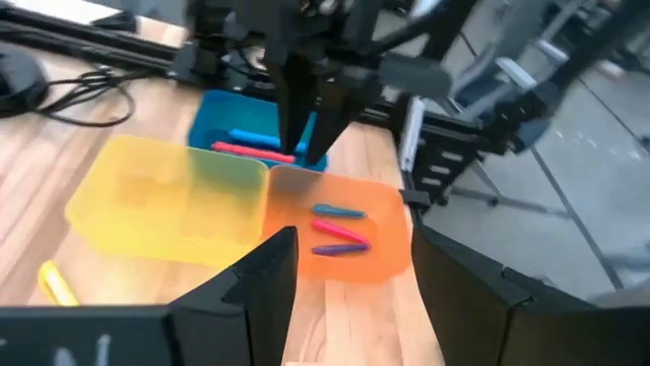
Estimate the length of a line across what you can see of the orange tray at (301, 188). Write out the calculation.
Physical size ~ 13.6 cm
Edge pixels: (328, 279), (347, 178)
Size in pixels = sqrt((347 - 328)**2 + (279 - 178)**2) = 103 px
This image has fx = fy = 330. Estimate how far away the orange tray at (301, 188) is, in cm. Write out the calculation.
Distance from the camera = focal length * physical size / size in pixels = 330 * 13.6 / 103 = 43.6 cm
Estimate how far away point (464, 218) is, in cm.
185.3
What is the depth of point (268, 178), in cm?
40.6
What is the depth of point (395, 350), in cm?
38.8
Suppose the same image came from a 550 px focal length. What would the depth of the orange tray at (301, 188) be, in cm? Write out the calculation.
Distance from the camera = focal length * physical size / size in pixels = 550 * 13.6 / 103 = 72.6 cm
